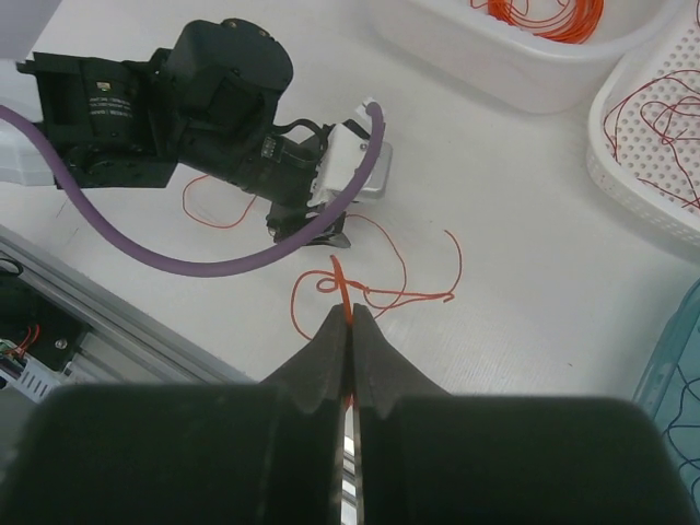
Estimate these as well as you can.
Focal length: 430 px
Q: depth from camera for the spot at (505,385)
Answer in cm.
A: I'd say 45.3 centimetres.
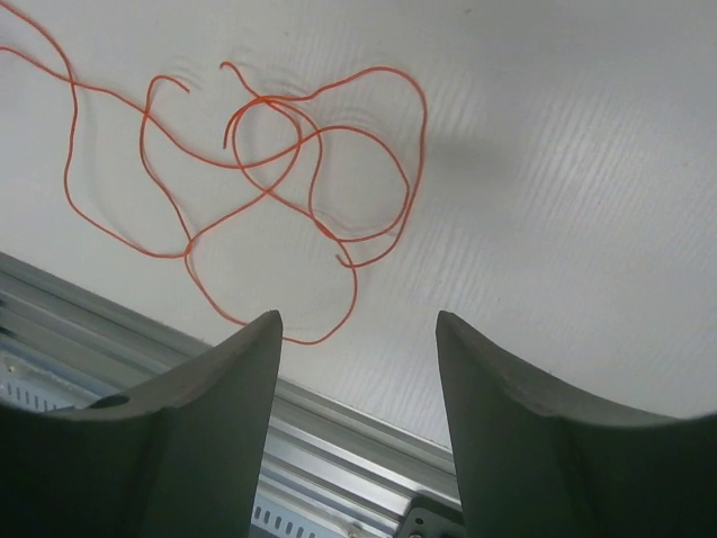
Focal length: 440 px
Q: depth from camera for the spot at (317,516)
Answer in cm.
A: I'd say 36.7 centimetres.
